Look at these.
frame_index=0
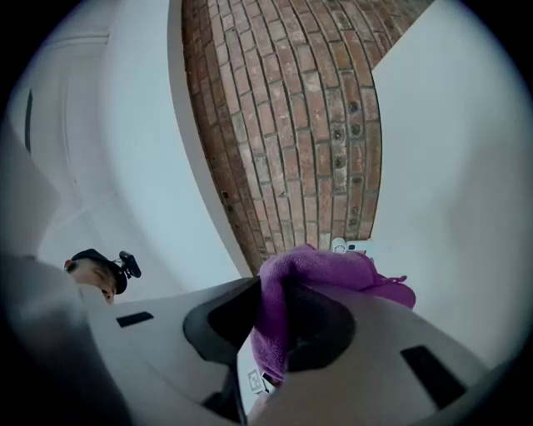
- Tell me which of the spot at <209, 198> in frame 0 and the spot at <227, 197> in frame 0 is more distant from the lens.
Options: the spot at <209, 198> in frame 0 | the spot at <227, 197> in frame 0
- the spot at <227, 197> in frame 0
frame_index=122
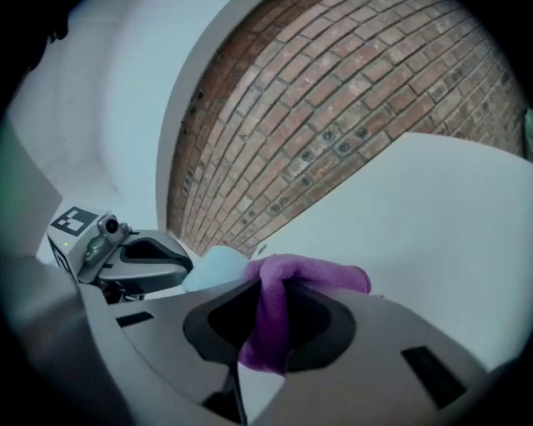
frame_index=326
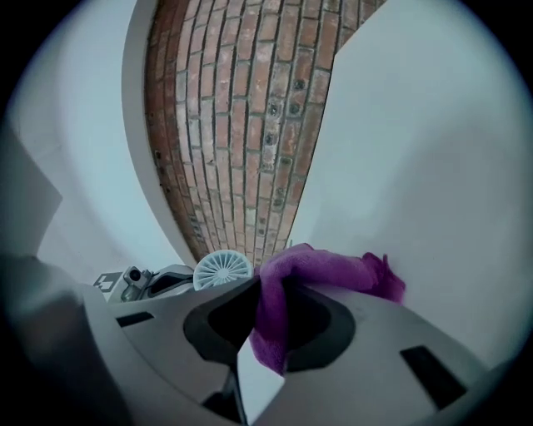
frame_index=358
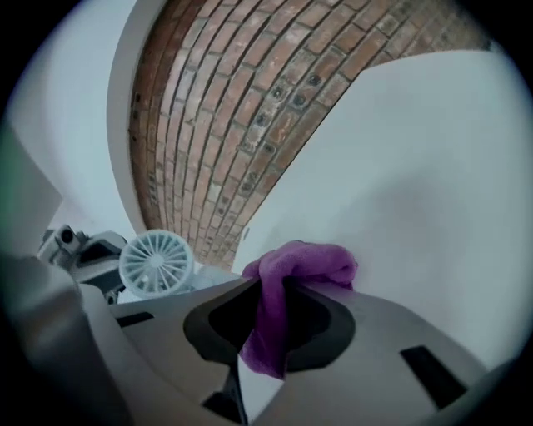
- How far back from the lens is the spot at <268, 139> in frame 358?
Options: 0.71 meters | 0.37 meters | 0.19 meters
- 0.37 meters
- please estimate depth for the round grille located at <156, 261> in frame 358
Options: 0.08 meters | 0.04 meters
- 0.08 meters
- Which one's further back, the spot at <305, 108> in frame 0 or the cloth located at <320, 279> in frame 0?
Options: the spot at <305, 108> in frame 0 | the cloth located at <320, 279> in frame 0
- the spot at <305, 108> in frame 0
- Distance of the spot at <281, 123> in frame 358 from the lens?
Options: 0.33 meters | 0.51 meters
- 0.33 meters
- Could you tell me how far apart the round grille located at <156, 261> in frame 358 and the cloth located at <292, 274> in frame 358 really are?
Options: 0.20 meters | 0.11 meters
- 0.11 meters
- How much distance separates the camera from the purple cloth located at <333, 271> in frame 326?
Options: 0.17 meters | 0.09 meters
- 0.09 meters
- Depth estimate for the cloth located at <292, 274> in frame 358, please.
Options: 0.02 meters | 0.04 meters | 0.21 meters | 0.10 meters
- 0.10 meters
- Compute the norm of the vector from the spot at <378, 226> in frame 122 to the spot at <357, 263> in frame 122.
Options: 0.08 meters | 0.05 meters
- 0.08 meters
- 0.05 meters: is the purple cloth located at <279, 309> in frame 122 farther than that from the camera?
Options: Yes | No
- Yes
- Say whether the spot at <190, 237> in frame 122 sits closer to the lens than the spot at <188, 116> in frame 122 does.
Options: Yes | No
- No
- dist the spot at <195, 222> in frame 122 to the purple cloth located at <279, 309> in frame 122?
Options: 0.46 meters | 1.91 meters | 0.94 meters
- 0.94 meters
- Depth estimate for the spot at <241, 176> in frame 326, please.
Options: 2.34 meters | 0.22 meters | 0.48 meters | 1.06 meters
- 0.48 meters
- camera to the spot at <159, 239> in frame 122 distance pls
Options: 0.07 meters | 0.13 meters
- 0.13 meters
